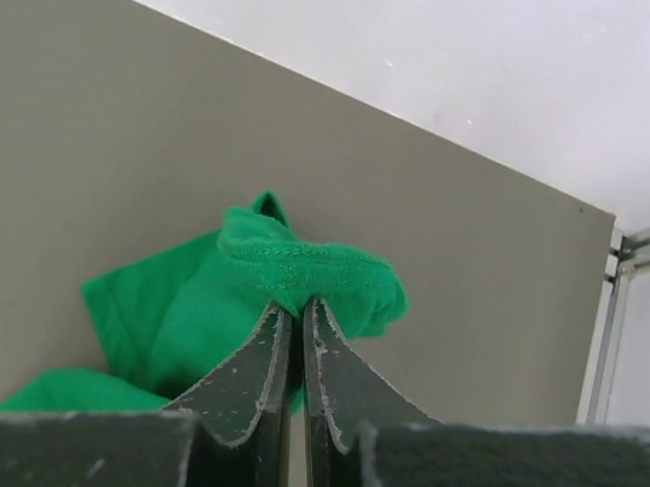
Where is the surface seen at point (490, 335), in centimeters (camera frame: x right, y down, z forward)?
(14.7, 8.2, 50.0)

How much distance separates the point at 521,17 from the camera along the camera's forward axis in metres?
0.382

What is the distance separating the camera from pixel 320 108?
20.51 inches

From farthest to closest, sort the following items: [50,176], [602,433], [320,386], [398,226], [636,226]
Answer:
[636,226] > [398,226] > [50,176] > [320,386] > [602,433]

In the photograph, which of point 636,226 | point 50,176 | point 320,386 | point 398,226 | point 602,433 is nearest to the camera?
point 602,433

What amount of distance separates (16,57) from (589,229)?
55.7 cm

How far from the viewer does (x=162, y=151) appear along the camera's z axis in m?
0.477

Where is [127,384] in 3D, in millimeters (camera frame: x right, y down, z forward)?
(-145, 103, 403)

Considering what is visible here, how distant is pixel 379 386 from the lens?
9.0cm

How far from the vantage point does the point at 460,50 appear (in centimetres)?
43.1

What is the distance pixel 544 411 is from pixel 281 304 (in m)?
0.429

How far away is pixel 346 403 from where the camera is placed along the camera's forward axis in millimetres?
82

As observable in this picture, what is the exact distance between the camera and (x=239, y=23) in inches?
19.28

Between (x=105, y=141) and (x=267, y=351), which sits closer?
(x=267, y=351)

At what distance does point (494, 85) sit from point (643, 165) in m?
0.152

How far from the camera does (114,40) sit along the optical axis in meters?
0.494

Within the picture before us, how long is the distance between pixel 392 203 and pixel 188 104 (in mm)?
205

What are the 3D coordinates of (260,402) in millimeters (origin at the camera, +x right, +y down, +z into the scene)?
(-9, 23, 82)

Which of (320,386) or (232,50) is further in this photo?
(232,50)

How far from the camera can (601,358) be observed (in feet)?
1.807

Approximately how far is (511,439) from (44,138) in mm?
501

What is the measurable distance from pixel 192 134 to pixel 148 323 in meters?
0.169

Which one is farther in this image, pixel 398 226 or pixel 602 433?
pixel 398 226
